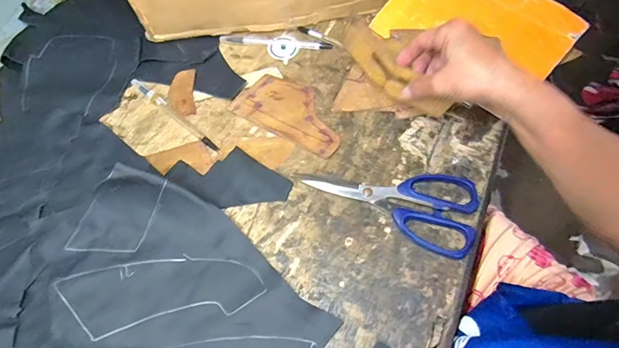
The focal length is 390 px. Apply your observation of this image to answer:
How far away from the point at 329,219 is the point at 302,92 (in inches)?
6.48

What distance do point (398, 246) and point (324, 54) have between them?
0.261 meters

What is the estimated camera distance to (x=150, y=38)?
1.641 ft

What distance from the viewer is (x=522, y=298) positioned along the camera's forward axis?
0.397 m

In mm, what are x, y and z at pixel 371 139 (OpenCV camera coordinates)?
(70, -39, 440)

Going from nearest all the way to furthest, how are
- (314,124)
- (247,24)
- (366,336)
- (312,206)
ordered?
(366,336)
(312,206)
(314,124)
(247,24)

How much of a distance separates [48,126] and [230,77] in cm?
22.2

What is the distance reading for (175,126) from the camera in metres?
0.456

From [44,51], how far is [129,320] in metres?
0.370

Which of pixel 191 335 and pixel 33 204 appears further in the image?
pixel 33 204

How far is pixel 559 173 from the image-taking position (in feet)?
1.149

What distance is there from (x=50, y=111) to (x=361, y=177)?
1.245 ft

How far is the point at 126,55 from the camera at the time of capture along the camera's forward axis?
1.639 feet

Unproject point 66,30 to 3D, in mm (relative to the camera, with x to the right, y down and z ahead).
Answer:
(-326, -192, 520)

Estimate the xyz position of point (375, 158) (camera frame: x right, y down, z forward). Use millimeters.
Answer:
(73, -17, 429)

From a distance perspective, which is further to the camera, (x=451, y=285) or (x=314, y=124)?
(x=314, y=124)

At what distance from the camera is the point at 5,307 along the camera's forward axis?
36.8cm

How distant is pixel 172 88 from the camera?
48.1 centimetres

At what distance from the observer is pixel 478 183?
410 millimetres

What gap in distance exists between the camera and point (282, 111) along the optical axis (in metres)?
0.459

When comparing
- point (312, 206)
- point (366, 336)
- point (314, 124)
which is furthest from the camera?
point (314, 124)

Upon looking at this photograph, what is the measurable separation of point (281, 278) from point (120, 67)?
1.121ft
